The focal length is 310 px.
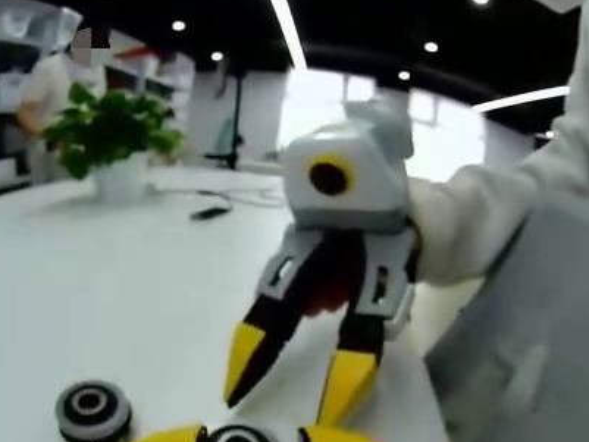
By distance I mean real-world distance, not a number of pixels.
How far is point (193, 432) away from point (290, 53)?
558.3 centimetres

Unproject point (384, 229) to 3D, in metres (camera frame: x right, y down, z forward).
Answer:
(0.057, 0.004, 0.195)

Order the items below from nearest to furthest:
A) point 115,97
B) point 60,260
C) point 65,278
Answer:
1. point 65,278
2. point 60,260
3. point 115,97

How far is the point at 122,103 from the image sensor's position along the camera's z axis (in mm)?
618

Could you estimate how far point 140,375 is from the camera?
16.7cm

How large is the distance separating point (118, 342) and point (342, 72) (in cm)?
564.1

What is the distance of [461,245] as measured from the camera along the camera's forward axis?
24.5 centimetres

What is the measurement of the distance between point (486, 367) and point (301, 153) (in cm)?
20.9

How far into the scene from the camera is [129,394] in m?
0.148

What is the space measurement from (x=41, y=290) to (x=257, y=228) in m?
0.394

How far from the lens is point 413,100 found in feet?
16.240

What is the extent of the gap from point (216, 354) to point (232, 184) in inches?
40.55

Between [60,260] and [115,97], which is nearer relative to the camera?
[60,260]

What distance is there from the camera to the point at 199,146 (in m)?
5.078

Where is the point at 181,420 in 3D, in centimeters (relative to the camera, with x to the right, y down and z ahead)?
(-6.1, 11.0, 13.9)

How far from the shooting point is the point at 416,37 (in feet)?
11.718

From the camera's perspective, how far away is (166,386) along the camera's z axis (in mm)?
162

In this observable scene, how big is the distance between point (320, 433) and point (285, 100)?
5520 millimetres

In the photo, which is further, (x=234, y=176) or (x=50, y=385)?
(x=234, y=176)

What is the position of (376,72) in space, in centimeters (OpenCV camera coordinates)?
(150.2, -266.1, 498.2)

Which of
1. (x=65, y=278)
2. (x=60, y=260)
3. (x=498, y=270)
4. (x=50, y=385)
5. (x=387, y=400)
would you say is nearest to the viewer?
(x=50, y=385)

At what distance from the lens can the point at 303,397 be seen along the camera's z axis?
17.8 cm

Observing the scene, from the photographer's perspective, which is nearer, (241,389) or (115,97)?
(241,389)
